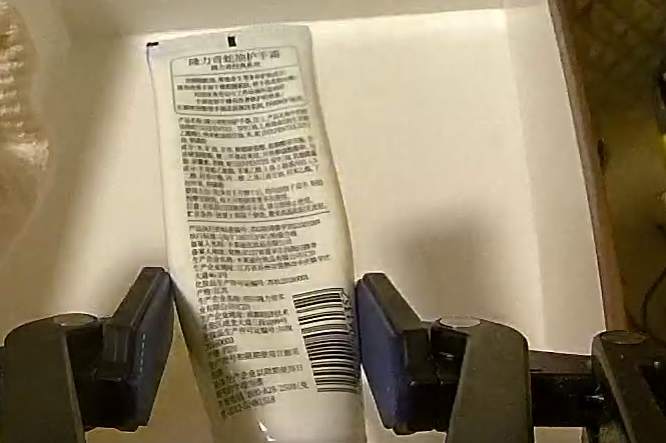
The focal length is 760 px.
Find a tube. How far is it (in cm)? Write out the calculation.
Pixel: (256, 228)
Endpoints: (172, 273), (352, 255)
Size in pixels = √((352 - 172)² + (273 - 255)²) = 181 px
Physical size ≈ 3.6 cm
Depth = focal length × physical size / size in pixels = 760 × 3.6 / 181 = 15.1 cm
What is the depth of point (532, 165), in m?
0.30
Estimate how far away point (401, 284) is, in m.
0.29
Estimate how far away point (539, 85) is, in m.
0.27
